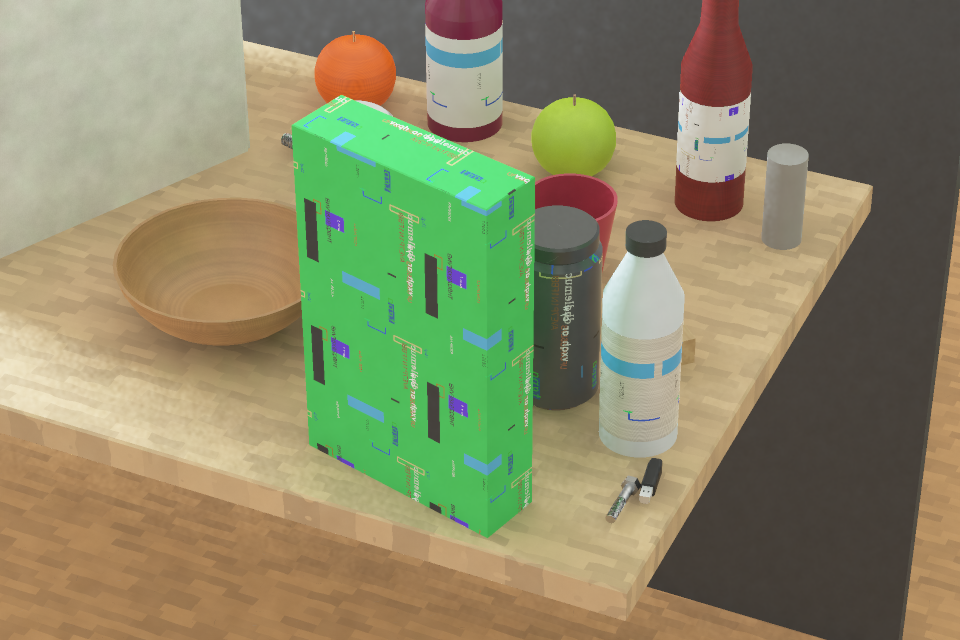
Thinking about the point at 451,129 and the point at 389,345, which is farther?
the point at 451,129

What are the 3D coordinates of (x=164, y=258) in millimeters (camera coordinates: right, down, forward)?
(-262, -51, 2100)

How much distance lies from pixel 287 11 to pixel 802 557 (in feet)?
2.803

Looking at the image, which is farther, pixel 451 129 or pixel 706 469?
pixel 451 129

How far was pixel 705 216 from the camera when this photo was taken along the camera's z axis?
7.163 ft

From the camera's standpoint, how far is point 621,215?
7.198 ft

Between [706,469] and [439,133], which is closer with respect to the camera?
[706,469]

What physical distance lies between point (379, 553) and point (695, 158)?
3.511 ft

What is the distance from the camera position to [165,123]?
2.200 metres

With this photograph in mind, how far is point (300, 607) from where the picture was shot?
301.0cm

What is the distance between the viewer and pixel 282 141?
2.273 m

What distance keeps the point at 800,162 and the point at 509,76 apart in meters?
0.663

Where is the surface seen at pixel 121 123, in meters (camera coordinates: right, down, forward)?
(-0.307, -0.168, 2.166)

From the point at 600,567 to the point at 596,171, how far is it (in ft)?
1.652

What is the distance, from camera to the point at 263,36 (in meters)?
2.823

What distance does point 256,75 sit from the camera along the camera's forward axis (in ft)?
7.842

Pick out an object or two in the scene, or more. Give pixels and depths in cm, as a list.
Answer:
- cylinder (784, 196): 211.8 cm
- bolt (623, 497): 187.1 cm

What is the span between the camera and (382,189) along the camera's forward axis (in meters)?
1.738
